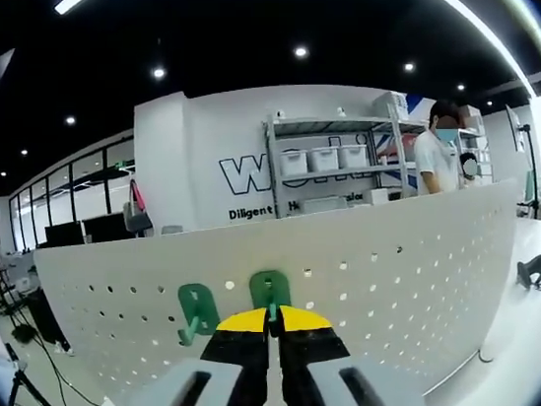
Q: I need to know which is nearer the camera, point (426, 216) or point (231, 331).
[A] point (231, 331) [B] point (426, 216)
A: [A]
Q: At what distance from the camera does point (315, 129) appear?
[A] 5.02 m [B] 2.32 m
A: [B]
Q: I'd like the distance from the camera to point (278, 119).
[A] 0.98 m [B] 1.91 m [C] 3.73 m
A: [B]
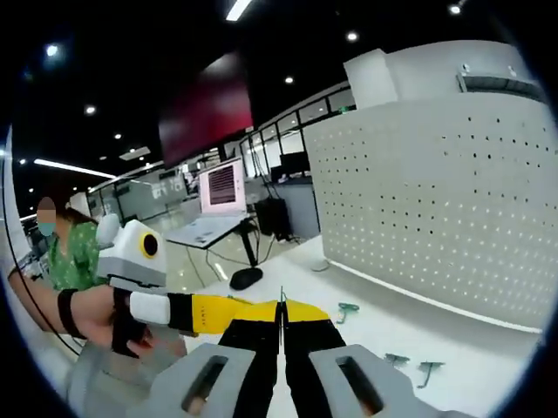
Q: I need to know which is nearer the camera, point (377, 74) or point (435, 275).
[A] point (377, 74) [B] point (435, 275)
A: [B]
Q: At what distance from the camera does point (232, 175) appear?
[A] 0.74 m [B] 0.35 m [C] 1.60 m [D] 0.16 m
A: [A]
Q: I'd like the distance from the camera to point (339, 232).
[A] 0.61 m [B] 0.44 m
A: [B]
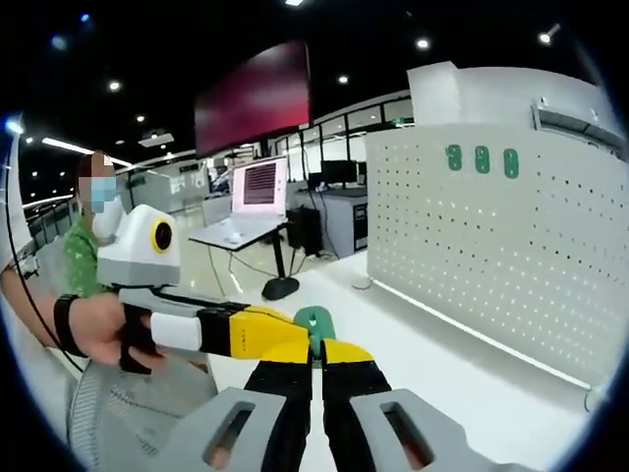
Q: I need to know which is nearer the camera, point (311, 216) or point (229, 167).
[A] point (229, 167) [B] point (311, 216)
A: [B]
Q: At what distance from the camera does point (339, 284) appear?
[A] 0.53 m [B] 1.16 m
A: [A]
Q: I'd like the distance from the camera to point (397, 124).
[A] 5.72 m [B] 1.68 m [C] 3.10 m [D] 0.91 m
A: [C]
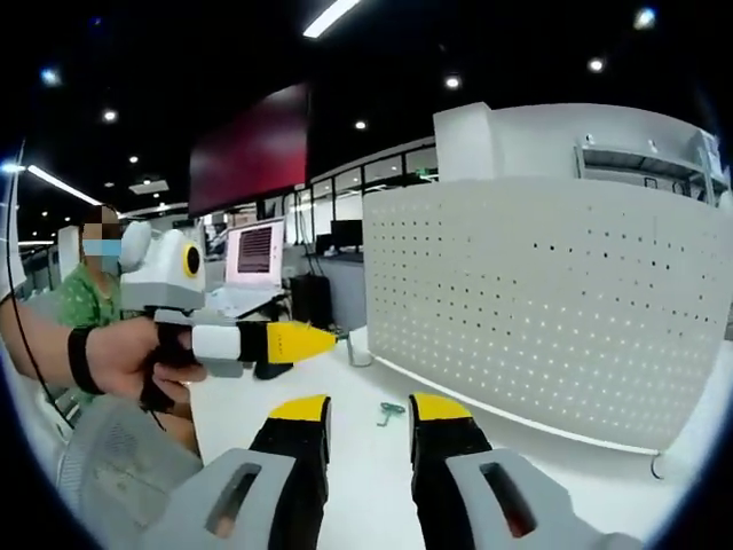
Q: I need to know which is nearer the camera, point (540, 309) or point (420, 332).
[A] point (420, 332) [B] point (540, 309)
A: [B]
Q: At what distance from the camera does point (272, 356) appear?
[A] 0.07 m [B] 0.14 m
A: [B]
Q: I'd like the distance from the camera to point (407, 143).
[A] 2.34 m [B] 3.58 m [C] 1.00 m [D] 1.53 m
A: [B]
